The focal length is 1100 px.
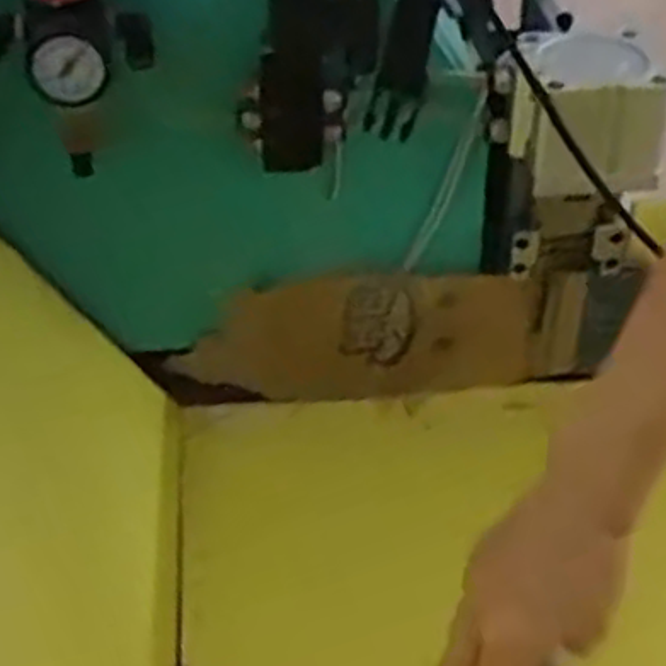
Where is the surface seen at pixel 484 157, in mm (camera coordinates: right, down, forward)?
(92, -107, 664)

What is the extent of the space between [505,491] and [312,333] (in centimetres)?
17.3

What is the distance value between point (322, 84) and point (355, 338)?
7.63 inches

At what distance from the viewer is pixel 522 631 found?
511mm

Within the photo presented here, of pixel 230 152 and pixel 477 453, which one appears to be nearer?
pixel 230 152

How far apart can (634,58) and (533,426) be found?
274mm

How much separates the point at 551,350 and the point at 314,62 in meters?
0.28

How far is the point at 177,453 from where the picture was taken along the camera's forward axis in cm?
72.7

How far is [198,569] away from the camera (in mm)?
708

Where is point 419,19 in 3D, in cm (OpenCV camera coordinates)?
(4.8, -17.2, 59.6)

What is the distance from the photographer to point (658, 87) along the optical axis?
1.968 ft

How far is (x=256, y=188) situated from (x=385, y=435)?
196 millimetres

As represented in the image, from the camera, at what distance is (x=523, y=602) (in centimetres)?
50.7

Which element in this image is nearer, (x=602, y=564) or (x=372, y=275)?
(x=602, y=564)

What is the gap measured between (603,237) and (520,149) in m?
0.10

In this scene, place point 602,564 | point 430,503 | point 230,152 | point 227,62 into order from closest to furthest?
point 602,564
point 227,62
point 230,152
point 430,503

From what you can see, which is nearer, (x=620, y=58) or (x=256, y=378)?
(x=620, y=58)

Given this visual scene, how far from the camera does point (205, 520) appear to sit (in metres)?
0.72

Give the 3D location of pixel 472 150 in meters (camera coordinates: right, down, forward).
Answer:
(0.084, -0.110, 0.659)

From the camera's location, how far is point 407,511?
0.75 meters

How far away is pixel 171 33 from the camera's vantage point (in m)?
0.58

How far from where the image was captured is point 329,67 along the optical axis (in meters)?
0.61

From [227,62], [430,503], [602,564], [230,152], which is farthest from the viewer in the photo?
[430,503]
